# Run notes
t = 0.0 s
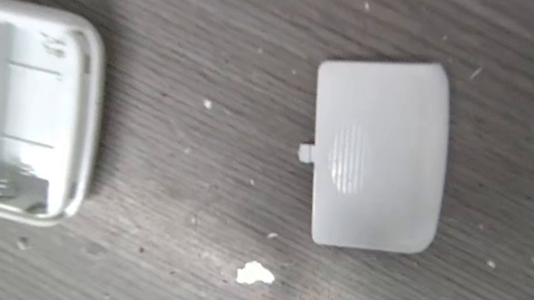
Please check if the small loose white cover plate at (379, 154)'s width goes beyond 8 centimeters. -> No
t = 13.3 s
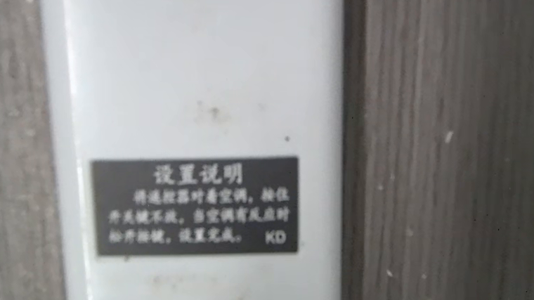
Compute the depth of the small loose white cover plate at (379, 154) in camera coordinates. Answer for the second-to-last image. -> About 12.7 centimeters
